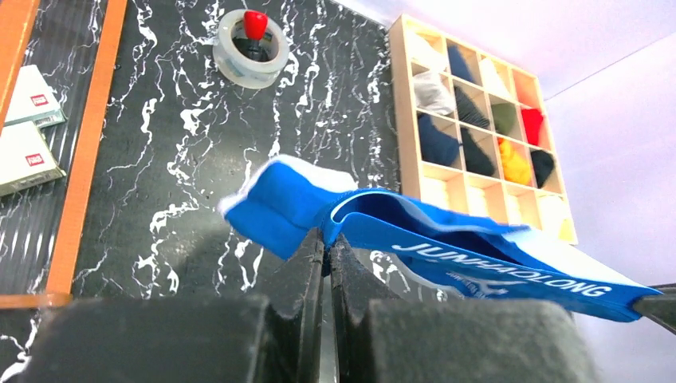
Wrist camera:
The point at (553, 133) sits 94.0 cm from the camera.
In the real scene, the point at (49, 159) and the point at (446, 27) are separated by 76.3 cm, point to point.
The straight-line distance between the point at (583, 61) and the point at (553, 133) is 19.0 cm.
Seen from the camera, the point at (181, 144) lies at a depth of 46.2 cm.
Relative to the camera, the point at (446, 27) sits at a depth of 76.4 cm.
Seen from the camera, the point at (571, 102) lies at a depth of 91.4 cm.
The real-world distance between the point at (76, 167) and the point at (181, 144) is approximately 12.3 cm.
